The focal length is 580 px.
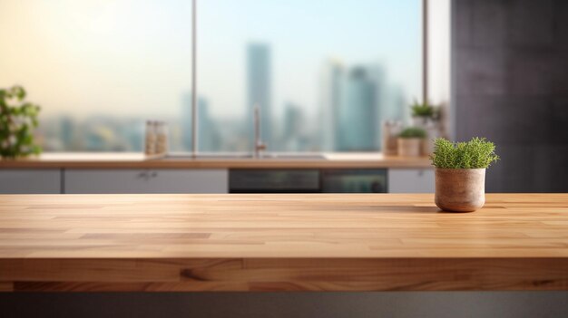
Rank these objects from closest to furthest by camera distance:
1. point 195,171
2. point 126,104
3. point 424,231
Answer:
point 424,231
point 195,171
point 126,104

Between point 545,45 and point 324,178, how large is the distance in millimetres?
1612

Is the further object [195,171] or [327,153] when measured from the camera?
[327,153]

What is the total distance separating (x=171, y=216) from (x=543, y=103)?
2.92 metres

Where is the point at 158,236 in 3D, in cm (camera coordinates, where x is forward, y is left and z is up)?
(111, 24, -15)

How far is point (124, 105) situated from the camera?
4.10 metres

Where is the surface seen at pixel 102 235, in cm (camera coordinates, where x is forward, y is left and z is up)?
(113, 35, -15)

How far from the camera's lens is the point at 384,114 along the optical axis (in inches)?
166

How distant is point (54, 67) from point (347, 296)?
3399 millimetres

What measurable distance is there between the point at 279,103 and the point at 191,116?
63 centimetres

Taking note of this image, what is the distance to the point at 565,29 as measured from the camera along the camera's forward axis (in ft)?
11.7

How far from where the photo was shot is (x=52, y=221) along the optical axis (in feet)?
4.26

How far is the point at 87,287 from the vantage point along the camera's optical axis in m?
0.94

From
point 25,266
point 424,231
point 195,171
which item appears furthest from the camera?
point 195,171

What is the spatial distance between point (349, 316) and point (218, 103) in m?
2.95

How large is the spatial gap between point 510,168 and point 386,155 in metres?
0.78

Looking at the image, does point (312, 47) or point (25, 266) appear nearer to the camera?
point (25, 266)

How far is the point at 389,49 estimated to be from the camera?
4.17 m

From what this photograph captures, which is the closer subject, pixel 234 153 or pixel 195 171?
pixel 195 171

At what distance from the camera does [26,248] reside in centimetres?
101

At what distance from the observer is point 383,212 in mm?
1429

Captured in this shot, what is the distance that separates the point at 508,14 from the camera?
3578 millimetres

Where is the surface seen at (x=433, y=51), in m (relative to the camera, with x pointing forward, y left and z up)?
(3.99, -1.03, 0.74)
